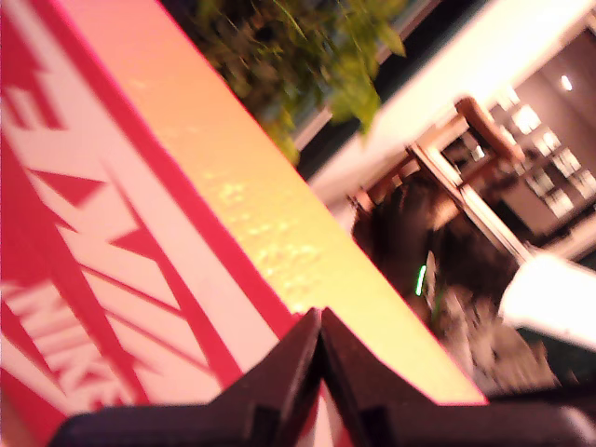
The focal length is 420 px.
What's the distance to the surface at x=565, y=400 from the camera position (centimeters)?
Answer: 46.2 centimeters from the camera.
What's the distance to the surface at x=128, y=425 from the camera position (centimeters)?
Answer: 5.5 centimeters from the camera.
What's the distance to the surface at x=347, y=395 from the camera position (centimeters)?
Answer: 8.4 centimeters from the camera.
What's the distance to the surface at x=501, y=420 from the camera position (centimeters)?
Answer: 5.4 centimeters from the camera.
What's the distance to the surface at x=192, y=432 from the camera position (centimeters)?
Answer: 5.4 centimeters from the camera.
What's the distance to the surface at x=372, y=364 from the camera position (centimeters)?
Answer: 9.4 centimeters from the camera.
